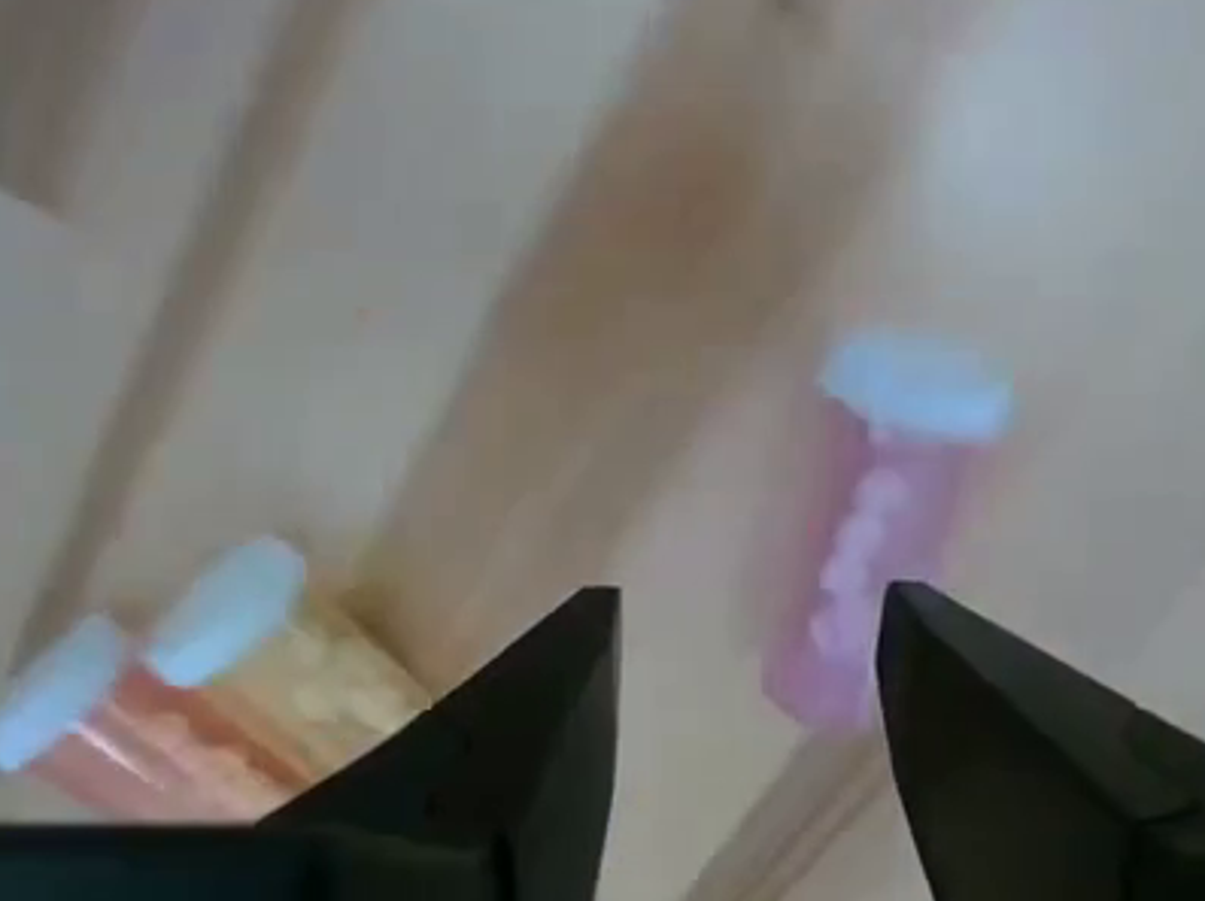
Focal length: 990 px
> Measuring each object's horizontal distance from the right edge of the image, which is closer, the white cap at pixel [235, 608] or the pink bottle at pixel [915, 398]? Format: JSON
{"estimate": "the pink bottle"}
> Looking through the camera, which side of the white cap at pixel [235, 608] does the pink bottle at pixel [915, 398] not sit on, right or left? Format: JSON
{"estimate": "left"}
